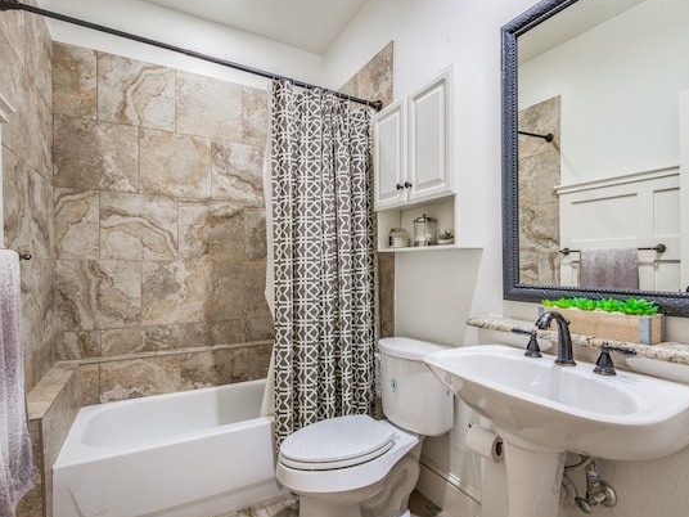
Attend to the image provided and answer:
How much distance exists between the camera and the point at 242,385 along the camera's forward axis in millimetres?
2466

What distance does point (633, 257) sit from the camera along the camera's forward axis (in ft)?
3.32

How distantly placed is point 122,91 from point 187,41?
1.76 ft

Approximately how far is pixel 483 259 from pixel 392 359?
24.3 inches

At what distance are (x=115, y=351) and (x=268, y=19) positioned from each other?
232 centimetres

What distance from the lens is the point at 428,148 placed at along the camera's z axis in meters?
1.54

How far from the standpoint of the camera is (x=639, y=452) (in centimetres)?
73

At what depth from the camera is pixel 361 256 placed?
1.96 metres

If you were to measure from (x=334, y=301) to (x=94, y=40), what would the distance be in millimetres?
2087

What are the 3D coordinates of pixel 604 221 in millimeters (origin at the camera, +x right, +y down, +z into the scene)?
(827, -117, 1092)

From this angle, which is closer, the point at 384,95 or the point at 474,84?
the point at 474,84

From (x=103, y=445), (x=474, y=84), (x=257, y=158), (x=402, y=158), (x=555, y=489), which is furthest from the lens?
(x=257, y=158)

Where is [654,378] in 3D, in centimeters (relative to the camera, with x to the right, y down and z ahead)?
(81, 31, 89)

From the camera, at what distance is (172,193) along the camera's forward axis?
240 cm

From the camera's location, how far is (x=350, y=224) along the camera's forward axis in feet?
6.35

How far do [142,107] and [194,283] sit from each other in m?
1.14

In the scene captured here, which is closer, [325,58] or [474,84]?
[474,84]

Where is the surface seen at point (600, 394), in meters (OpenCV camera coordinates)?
(0.67, 0.36, 0.91)

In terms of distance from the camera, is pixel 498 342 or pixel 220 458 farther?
pixel 220 458

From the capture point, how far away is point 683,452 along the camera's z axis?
0.87 m

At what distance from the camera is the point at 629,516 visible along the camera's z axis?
979 millimetres

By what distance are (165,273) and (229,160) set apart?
33.9 inches

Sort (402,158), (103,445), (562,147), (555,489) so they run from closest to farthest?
(555,489) → (562,147) → (402,158) → (103,445)
